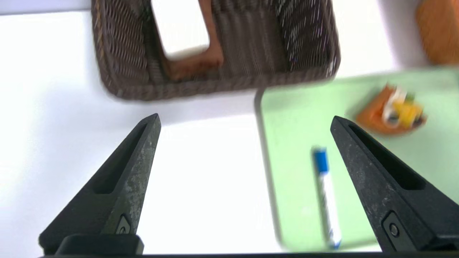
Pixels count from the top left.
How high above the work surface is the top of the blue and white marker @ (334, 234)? Roughly 1.7 cm
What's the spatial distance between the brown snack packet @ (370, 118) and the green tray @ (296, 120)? Roughly 11.2 cm
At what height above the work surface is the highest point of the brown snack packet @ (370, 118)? Roughly 4.2 cm
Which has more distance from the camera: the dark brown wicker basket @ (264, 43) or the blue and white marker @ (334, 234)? The dark brown wicker basket
